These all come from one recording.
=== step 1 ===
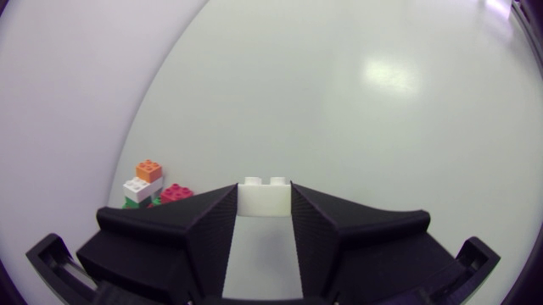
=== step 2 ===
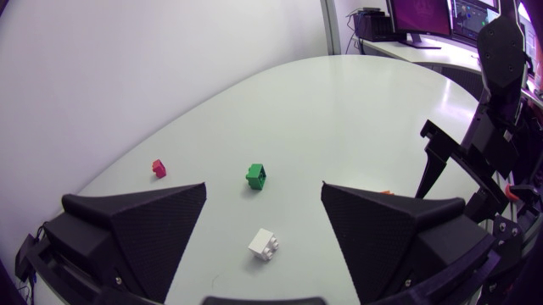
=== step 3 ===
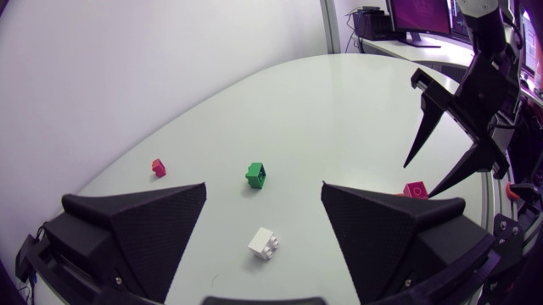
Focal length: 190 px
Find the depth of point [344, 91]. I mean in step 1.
7.5 inches
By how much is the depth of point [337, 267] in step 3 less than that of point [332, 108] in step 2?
11.4 inches
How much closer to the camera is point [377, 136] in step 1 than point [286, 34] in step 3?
30.7 inches
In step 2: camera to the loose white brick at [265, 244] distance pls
8.0 inches
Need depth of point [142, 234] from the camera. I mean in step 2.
2.0 inches
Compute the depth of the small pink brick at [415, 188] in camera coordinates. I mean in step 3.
8.1 inches
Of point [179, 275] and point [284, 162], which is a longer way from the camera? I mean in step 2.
point [284, 162]
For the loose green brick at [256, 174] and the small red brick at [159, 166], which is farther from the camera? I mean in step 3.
the small red brick
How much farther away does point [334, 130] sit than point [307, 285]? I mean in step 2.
8.8 inches
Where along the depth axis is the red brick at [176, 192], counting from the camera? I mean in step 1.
8.3 inches
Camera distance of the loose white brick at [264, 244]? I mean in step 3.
8.0 inches
